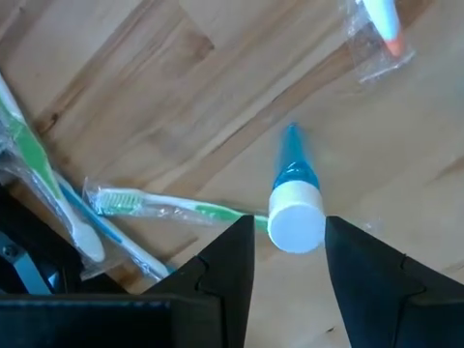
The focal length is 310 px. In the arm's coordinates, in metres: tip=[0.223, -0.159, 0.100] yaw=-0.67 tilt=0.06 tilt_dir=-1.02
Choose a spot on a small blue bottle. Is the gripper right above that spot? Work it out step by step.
Small blue bottle: at (294, 206)
Spot straight below the gripper: (287, 230)
Gap right in the picture ~ 0.002 m
Gap up in the picture ~ 0.008 m
Picture right, in the arm's axes = (cos(yaw), sin(yaw)) = (cos(-0.67), sin(-0.67)) = (0.784, -0.621)
Picture up, in the arm's axes = (-sin(yaw), cos(yaw)) = (0.621, 0.784)
Move = gap right * picture right + gap up * picture up = 0.002 * (0.784, -0.621) + 0.008 * (0.621, 0.784) = (0.007, 0.005) m
Target = tip + move = (0.223, -0.159) + (0.007, 0.005) = (0.230, -0.154) m
Distance to move = sqrt(0.007**2 + 0.005**2) = 0.009 m
Lined up (within 0.02 m)? 0.009 < 0.02, so yes
